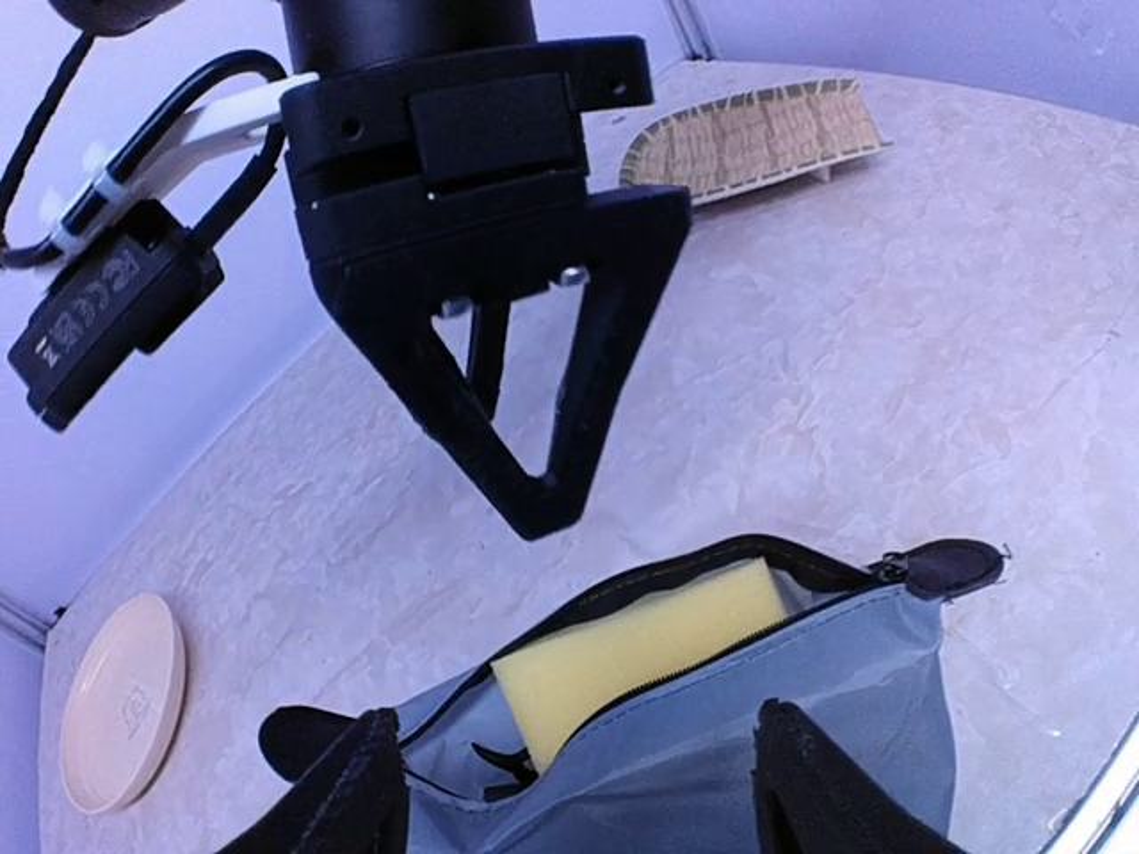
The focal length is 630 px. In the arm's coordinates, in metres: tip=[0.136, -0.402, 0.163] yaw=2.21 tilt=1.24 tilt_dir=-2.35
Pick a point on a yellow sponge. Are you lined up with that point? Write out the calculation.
Yellow sponge: at (579, 668)
Spot straight below the gripper: (698, 800)
Offset right in the image: about -0.027 m
Offset up in the image: about 0.040 m
Image right, in the arm's axes = (cos(yaw), sin(yaw)) = (cos(2.21), sin(2.21)) = (-0.597, 0.803)
Image up, in the arm's axes = (-sin(yaw), cos(yaw)) = (-0.803, -0.597)
Move = offset right * image right + offset up * image up = -0.027 * (-0.597, 0.803) + 0.040 * (-0.803, -0.597) = (-0.016, -0.046) m
Target = tip + move = (0.136, -0.402) + (-0.016, -0.046) = (0.120, -0.448) m
Length of the move = sqrt((-0.016)^2 + (-0.046)^2) = 0.049 m
Lined up (within 0.02 m)? 0.049 >= 0.02, so no
